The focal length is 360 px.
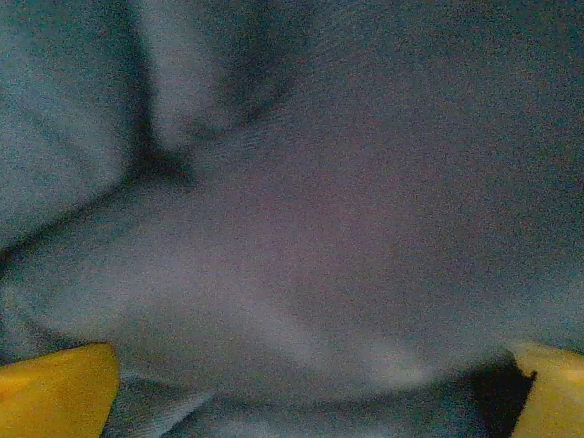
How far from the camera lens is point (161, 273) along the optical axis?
0.095 meters

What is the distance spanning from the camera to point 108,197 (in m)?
0.105

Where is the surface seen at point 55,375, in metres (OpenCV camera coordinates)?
(-0.048, 0.032, 0.073)

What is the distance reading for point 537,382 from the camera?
6.9cm

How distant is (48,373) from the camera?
74 millimetres

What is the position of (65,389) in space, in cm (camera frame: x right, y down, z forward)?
(-4.6, 3.5, 7.4)

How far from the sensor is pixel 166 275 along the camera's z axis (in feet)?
0.313

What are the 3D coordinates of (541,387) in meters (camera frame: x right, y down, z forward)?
(0.049, 0.032, 0.068)

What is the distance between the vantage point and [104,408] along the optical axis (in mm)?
88

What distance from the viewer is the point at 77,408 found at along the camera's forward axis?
3.06 inches

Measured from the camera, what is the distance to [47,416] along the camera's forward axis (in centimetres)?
6.9

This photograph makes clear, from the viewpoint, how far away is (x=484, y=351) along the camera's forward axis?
0.280ft
